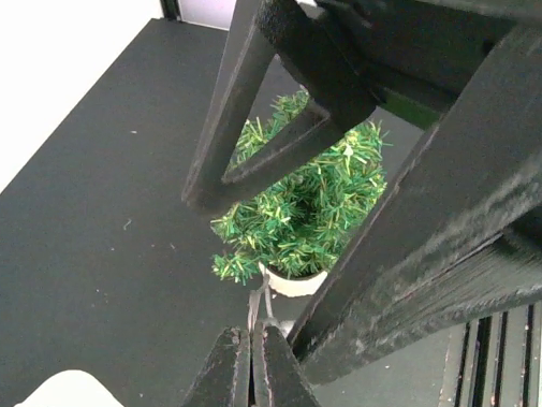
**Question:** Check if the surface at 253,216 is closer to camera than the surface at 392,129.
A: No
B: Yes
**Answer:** B: Yes

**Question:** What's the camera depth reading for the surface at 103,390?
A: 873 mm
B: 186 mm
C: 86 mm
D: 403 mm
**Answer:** D: 403 mm

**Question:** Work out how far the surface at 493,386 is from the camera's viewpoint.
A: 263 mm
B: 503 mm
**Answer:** B: 503 mm

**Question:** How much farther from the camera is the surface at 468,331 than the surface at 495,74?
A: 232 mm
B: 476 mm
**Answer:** B: 476 mm

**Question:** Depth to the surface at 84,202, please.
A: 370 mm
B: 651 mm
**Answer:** B: 651 mm

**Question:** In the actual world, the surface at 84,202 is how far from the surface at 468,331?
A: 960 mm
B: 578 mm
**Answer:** B: 578 mm

